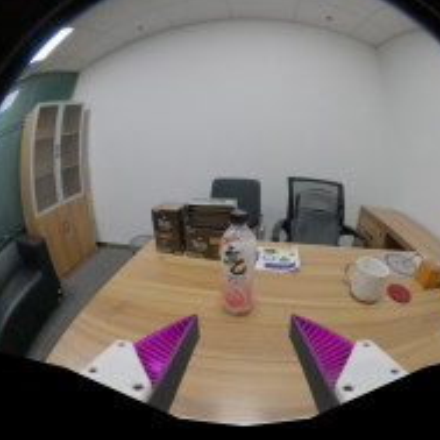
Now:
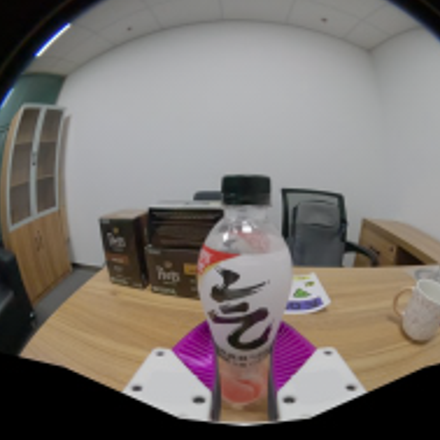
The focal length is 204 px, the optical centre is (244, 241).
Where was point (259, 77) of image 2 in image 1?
[270, 74]
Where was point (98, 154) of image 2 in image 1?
[122, 144]
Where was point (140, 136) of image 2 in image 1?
[162, 127]
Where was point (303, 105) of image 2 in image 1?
[311, 100]
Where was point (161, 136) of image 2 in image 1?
[182, 128]
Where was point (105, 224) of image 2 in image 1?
[156, 213]
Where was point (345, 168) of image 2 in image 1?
[349, 159]
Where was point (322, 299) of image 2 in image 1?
[296, 263]
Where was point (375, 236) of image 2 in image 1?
[370, 222]
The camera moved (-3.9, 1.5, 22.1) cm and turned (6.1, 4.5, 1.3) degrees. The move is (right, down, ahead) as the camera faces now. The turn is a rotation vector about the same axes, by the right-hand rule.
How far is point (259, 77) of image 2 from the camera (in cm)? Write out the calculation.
In image 1: (270, 74)
Lens distortion: too large to triangulate
Estimated depth ≈ 121.9 cm
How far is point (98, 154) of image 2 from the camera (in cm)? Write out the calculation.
In image 1: (122, 144)
Lens distortion: too large to triangulate
Estimated depth ≈ 137.0 cm
